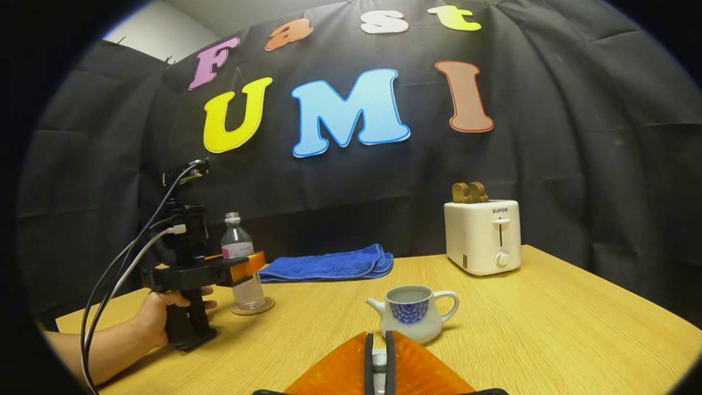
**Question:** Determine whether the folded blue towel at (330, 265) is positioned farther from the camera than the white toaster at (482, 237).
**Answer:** yes

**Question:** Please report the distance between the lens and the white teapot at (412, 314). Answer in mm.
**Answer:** 221 millimeters

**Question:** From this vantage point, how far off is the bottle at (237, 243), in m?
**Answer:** 0.367 meters

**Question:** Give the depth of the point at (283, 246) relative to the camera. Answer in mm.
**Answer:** 723 millimeters

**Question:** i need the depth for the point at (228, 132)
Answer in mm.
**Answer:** 758 millimeters

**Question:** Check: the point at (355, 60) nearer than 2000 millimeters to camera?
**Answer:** yes

